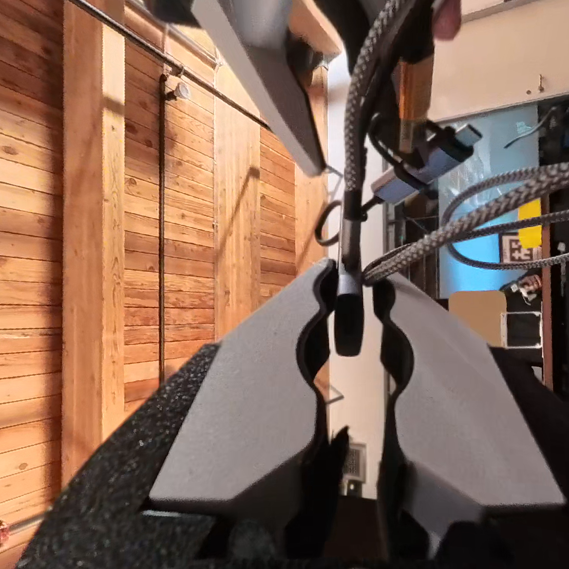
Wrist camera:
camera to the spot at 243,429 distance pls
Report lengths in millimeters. 76mm
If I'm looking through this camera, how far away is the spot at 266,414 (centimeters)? 7.8cm
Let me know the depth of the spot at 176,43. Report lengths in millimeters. 3500mm
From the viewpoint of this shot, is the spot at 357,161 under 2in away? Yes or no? no
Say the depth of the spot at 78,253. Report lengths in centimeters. 263.0cm
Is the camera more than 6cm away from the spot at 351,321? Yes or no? yes
